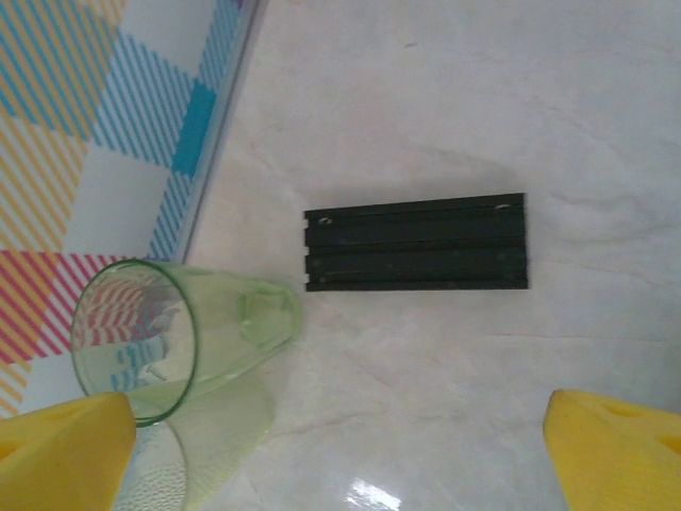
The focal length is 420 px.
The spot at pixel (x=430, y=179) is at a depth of 11.6 inches.
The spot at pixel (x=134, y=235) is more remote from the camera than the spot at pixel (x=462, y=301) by 3.7 inches.
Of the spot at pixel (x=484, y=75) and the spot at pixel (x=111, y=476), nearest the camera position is the spot at pixel (x=111, y=476).
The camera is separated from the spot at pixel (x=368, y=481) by 11.9 inches.
